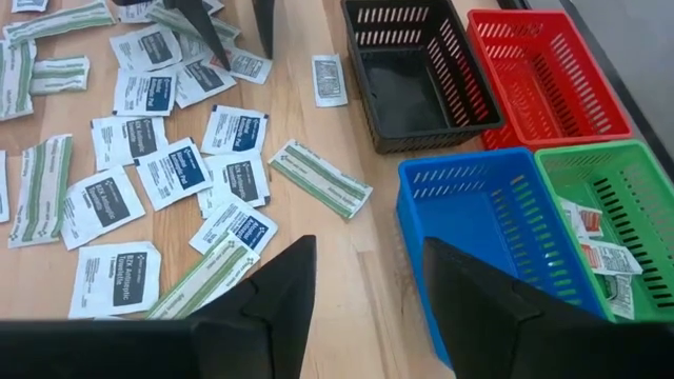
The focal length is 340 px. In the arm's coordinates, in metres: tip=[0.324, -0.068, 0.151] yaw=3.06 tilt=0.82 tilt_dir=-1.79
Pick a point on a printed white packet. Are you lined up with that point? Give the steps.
Printed white packet: at (103, 205)
Spot straight below the gripper: (319, 309)
Offset right in the picture ≈ -0.169 m
Offset up in the picture ≈ 0.071 m
Picture right, in the arm's axes = (cos(yaw), sin(yaw)) = (cos(3.06), sin(3.06)) = (-0.997, 0.082)
Picture up, in the arm's axes = (-sin(yaw), cos(yaw)) = (-0.082, -0.997)
Move = offset right × picture right + offset up × picture up = -0.169 × (-0.997, 0.082) + 0.071 × (-0.082, -0.997) = (0.163, -0.085) m
New position = tip + move = (0.324, -0.068) + (0.163, -0.085) = (0.487, -0.153) m
Length of the move = √(0.163² + (-0.085)²) = 0.184 m
Lined up (within 0.02 m)? 0.184 ≥ 0.02, so no
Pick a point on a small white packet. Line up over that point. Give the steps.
Small white packet: at (116, 290)
Spot straight below the gripper: (319, 309)
Offset right in the picture ≈ -0.145 m
Offset up in the picture ≈ 0.009 m
Picture right, in the arm's axes = (cos(yaw), sin(yaw)) = (cos(3.06), sin(3.06)) = (-0.997, 0.082)
Picture up, in the arm's axes = (-sin(yaw), cos(yaw)) = (-0.082, -0.997)
Move = offset right × picture right + offset up × picture up = -0.145 × (-0.997, 0.082) + 0.009 × (-0.082, -0.997) = (0.144, -0.021) m
New position = tip + move = (0.324, -0.068) + (0.144, -0.021) = (0.468, -0.089) m
Length of the move = √(0.144² + (-0.021)²) = 0.146 m
Already lined up (within 0.02 m)? 0.146 ≥ 0.02, so no
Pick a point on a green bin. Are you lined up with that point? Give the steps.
Green bin: at (607, 175)
Spot straight below the gripper: (319, 309)
Offset right in the picture ≈ 0.262 m
Offset up in the picture ≈ 0.119 m
Picture right, in the arm's axes = (cos(yaw), sin(yaw)) = (cos(3.06), sin(3.06)) = (-0.997, 0.082)
Picture up, in the arm's axes = (-sin(yaw), cos(yaw)) = (-0.082, -0.997)
Move = offset right × picture right + offset up × picture up = 0.262 × (-0.997, 0.082) + 0.119 × (-0.082, -0.997) = (-0.271, -0.097) m
New position = tip + move = (0.324, -0.068) + (-0.271, -0.097) = (0.053, -0.165) m
Length of the move = √((-0.271)² + (-0.097)²) = 0.288 m
Lined up (within 0.02 m)? 0.288 ≥ 0.02, so no
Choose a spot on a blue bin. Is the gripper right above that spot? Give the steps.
Blue bin: at (476, 203)
Spot straight below the gripper: (319, 309)
Offset right in the picture ≈ 0.138 m
Offset up in the picture ≈ 0.092 m
Picture right, in the arm's axes = (cos(yaw), sin(yaw)) = (cos(3.06), sin(3.06)) = (-0.997, 0.082)
Picture up, in the arm's axes = (-sin(yaw), cos(yaw)) = (-0.082, -0.997)
Move = offset right × picture right + offset up × picture up = 0.138 × (-0.997, 0.082) + 0.092 × (-0.082, -0.997) = (-0.145, -0.080) m
New position = tip + move = (0.324, -0.068) + (-0.145, -0.080) = (0.179, -0.148) m
Length of the move = √((-0.145)² + (-0.080)²) = 0.166 m
Lined up (within 0.02 m)? 0.166 ≥ 0.02, so no
